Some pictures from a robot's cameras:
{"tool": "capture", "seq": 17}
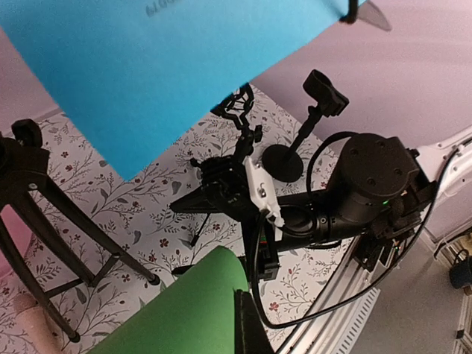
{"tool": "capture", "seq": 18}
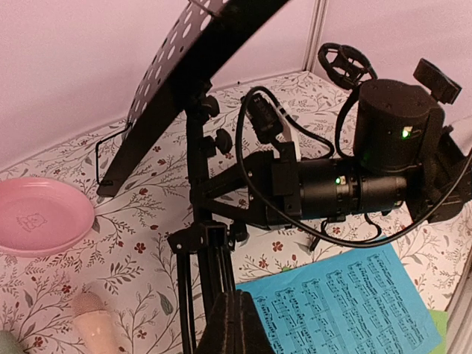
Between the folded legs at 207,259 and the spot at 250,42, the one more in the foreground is the folded legs at 207,259.
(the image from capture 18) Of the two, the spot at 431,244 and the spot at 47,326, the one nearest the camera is the spot at 47,326.
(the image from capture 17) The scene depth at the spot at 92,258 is 37.0 cm.
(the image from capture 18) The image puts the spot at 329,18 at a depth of 70.1 cm.
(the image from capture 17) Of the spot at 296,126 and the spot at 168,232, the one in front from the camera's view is the spot at 168,232.
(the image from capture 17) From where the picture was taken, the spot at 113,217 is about 42.5 cm away.
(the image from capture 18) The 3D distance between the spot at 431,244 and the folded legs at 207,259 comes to 41.6 cm.
